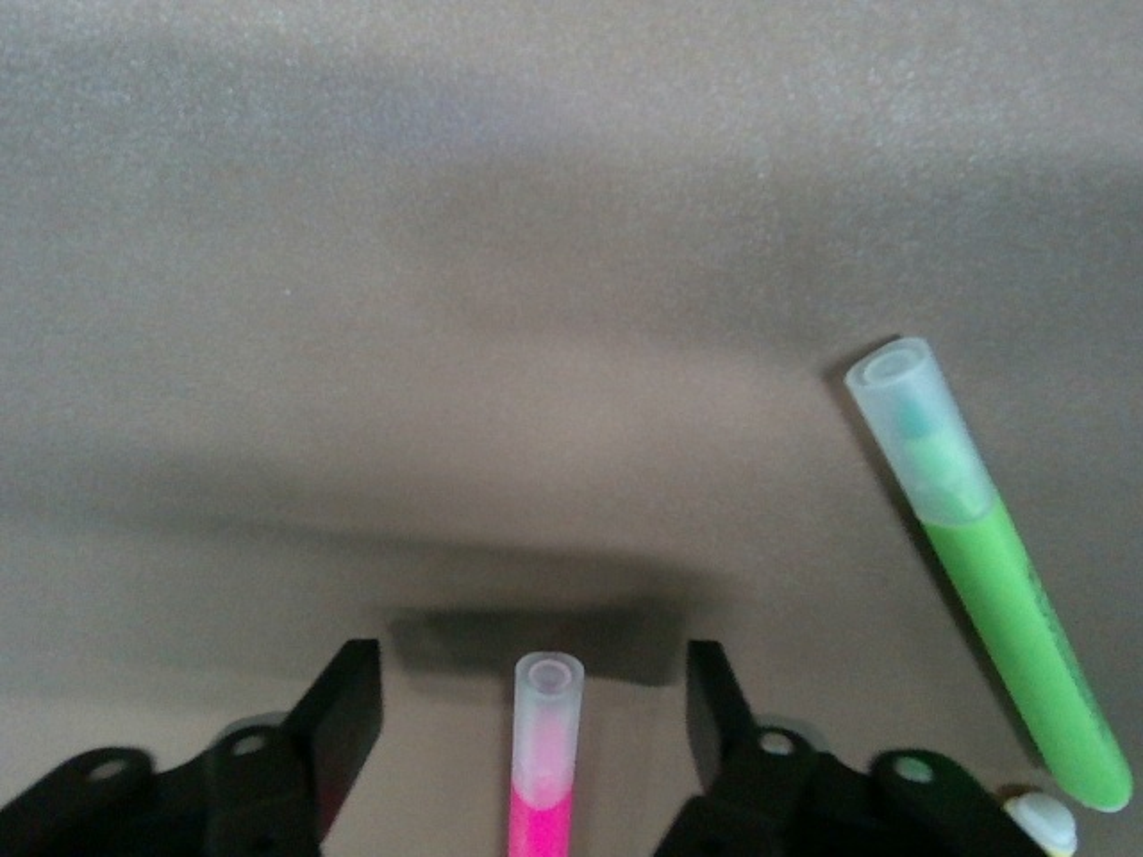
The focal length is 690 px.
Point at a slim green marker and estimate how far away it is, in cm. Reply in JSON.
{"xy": [899, 388], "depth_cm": 12.5}
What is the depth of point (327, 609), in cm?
15.8
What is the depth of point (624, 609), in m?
0.157
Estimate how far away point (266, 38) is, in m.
0.112
